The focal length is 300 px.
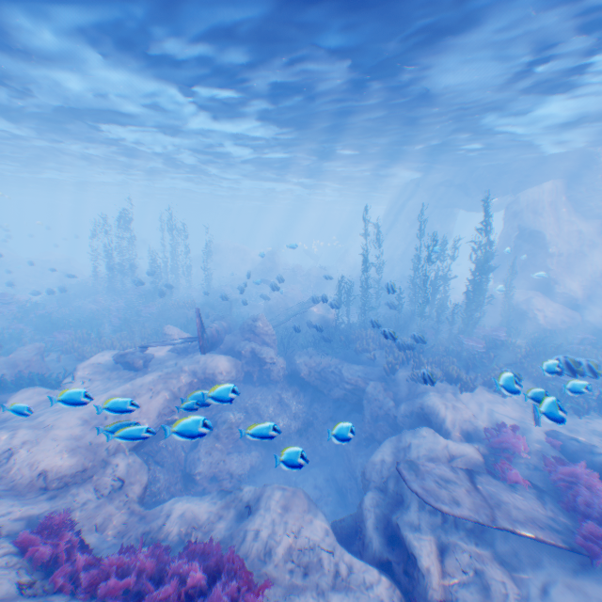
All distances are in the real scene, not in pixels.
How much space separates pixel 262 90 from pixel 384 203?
145 ft

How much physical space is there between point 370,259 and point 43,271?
134 ft

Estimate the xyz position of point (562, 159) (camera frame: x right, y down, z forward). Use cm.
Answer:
(1833, -991, 2106)

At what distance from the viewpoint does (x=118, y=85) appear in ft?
43.6

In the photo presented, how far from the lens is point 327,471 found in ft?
50.6

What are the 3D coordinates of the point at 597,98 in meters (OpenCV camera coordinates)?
(12.99, -8.87, 13.17)

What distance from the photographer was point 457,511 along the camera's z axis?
20.8 feet

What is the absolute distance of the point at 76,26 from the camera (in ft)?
31.4

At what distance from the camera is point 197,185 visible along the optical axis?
4006 centimetres

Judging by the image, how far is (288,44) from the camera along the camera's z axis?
10141 millimetres

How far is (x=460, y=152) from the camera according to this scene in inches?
859

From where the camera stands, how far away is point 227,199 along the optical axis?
55.0m

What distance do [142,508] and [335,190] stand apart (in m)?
39.3

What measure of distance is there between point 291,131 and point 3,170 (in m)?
36.4

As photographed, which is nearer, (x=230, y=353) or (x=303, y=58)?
(x=303, y=58)

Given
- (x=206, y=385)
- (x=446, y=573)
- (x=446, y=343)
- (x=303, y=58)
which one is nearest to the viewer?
(x=446, y=573)

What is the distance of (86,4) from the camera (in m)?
8.60

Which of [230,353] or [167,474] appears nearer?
[167,474]

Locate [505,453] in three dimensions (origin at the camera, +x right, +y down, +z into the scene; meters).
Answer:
(6.24, 4.66, 9.18)

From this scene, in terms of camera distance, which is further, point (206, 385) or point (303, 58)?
point (206, 385)

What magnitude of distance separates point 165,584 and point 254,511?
3150 mm

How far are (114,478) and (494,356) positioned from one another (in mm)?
16660

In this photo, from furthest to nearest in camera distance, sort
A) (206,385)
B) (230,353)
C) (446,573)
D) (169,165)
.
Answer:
(169,165), (230,353), (206,385), (446,573)
